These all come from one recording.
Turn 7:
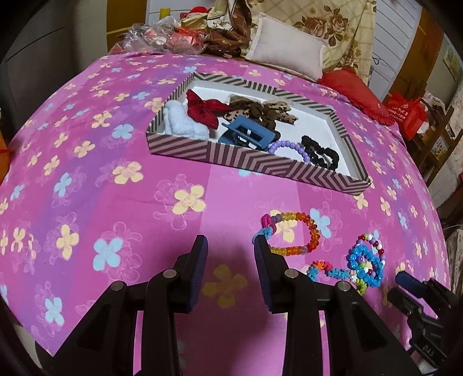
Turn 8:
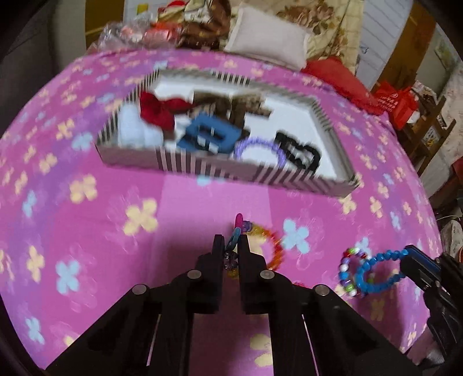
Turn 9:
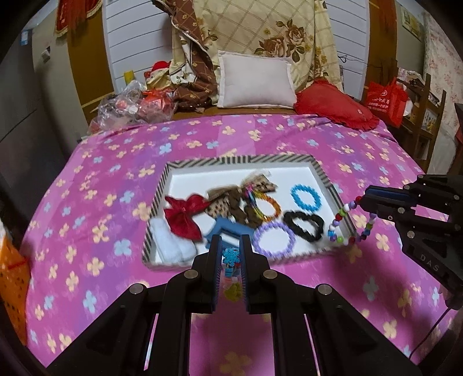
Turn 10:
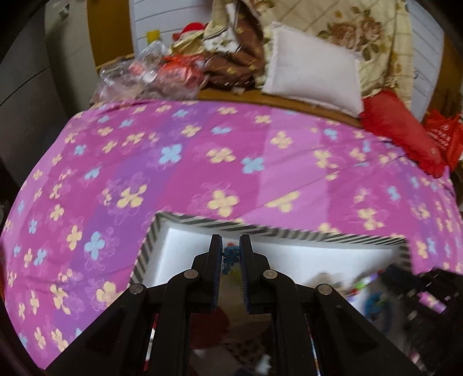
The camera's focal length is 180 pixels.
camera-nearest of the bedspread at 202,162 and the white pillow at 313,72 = The bedspread.
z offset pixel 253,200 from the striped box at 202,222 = 58 millimetres.
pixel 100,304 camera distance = 136 millimetres.
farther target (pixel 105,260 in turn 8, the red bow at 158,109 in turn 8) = The red bow at 158,109 in turn 8.
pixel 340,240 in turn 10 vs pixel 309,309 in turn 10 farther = Pixel 340,240 in turn 10.
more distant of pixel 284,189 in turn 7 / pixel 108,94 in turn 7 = Pixel 108,94 in turn 7.
